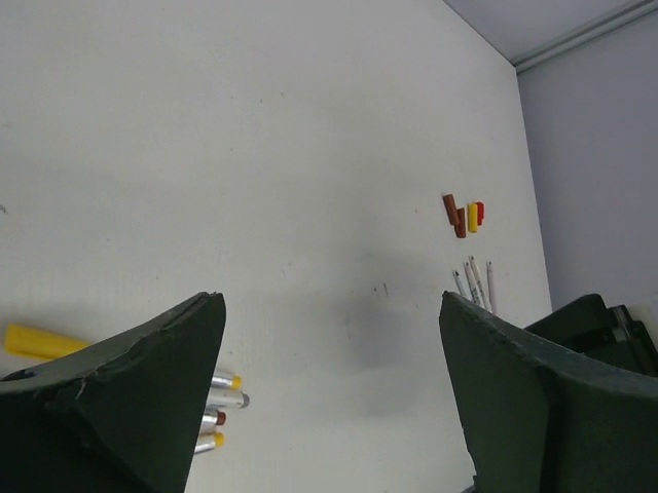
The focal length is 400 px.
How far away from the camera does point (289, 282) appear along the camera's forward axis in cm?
33.8

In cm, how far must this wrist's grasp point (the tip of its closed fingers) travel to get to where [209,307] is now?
4.3

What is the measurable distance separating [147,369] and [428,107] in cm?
54.0

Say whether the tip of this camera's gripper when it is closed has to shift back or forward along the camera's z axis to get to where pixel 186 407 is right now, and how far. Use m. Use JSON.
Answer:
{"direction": "back", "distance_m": 0.037}

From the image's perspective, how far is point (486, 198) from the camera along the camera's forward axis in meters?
0.63

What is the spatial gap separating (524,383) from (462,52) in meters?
0.70

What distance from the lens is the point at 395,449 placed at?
1.290ft

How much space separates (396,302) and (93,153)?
1.012 ft

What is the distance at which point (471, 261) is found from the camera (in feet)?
1.83

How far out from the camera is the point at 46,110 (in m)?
0.23

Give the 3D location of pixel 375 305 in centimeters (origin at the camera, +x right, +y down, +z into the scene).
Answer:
(4.7, 5.6, 40.8)

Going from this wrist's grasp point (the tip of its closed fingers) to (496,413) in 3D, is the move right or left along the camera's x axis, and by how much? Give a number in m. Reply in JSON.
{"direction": "right", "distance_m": 0.040}

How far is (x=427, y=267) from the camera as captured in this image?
0.48m

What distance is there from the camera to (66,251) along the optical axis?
0.23 meters

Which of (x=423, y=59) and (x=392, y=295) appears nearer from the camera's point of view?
(x=392, y=295)

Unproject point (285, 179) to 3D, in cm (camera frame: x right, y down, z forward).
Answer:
(-3.9, -6.2, 35.3)

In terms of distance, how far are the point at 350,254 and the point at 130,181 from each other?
0.678 ft

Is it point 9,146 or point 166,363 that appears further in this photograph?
point 9,146

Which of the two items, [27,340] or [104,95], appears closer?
[27,340]

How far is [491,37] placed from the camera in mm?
776

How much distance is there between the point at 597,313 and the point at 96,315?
30.9 cm

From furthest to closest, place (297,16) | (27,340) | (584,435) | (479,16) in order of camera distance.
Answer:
(479,16) > (297,16) > (27,340) > (584,435)

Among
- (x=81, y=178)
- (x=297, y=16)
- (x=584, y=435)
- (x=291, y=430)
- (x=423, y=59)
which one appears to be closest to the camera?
(x=584, y=435)

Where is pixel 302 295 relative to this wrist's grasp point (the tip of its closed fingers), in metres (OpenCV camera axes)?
(-0.023, 0.020, 0.196)

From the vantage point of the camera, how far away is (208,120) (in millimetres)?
309

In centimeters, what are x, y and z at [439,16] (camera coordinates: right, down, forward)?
(17.1, -36.4, 62.2)

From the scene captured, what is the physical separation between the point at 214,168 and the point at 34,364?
0.17m
